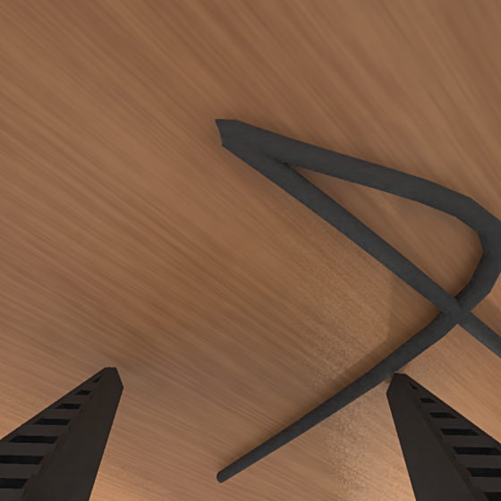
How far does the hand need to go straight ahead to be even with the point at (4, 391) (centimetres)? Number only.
0.7
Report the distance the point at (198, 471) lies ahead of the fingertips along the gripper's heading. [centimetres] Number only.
0.5
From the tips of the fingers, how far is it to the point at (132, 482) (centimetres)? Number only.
14.0
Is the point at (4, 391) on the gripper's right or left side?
left
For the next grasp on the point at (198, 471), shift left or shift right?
left
